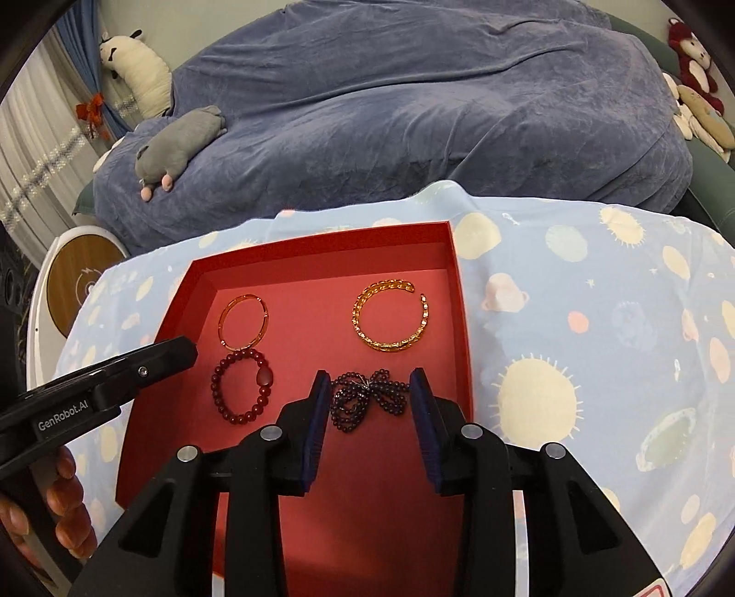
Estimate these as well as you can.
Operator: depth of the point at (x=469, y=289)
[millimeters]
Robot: 208 millimeters
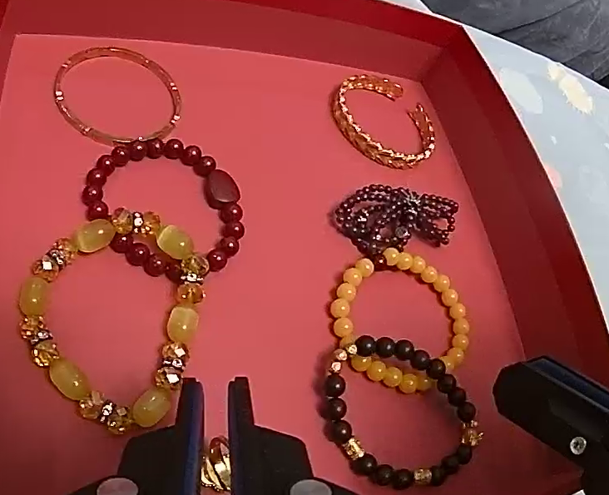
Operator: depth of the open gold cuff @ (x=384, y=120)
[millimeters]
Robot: 271 millimeters
